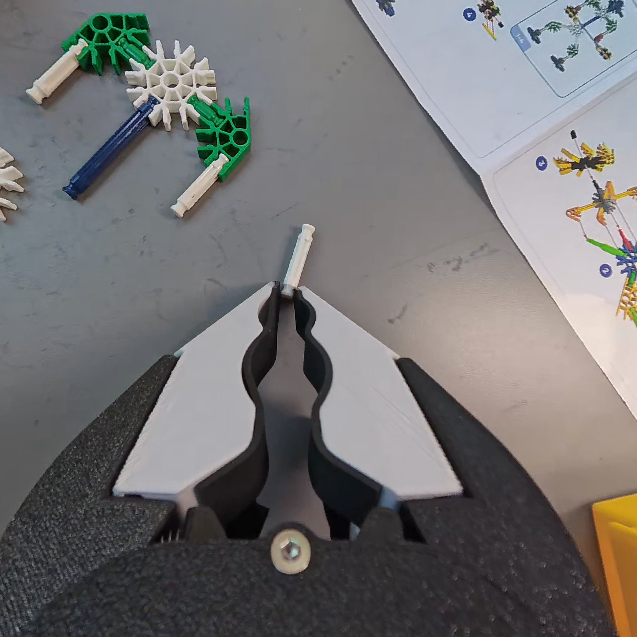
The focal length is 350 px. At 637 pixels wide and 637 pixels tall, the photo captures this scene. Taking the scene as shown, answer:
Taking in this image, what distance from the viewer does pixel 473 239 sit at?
17.6 centimetres

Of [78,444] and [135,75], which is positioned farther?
[135,75]

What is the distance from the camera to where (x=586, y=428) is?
176 mm

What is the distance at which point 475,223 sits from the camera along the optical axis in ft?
0.581

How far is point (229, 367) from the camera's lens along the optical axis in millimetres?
91

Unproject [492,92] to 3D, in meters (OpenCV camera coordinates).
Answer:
(0.085, -0.112, 0.187)

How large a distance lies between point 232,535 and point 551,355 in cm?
16.6

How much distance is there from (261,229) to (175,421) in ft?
0.338

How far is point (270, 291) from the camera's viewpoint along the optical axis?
0.128 meters

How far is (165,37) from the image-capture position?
157 millimetres

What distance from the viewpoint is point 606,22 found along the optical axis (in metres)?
0.204

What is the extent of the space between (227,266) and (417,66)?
136mm

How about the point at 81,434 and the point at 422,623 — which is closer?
the point at 422,623

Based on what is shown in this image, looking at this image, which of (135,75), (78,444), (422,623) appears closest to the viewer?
(422,623)

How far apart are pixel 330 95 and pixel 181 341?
0.134 meters

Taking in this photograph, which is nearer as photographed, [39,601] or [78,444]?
[39,601]

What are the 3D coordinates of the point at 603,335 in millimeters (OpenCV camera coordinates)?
(137, 9, 184)

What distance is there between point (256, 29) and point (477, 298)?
163 millimetres

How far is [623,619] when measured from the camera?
0.154 m

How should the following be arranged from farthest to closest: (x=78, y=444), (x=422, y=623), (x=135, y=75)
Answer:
(x=135, y=75) → (x=78, y=444) → (x=422, y=623)

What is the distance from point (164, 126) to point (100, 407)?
0.406 ft

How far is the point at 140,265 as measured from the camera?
0.472 ft

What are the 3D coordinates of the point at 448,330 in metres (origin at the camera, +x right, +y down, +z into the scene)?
(0.059, 0.006, 0.168)
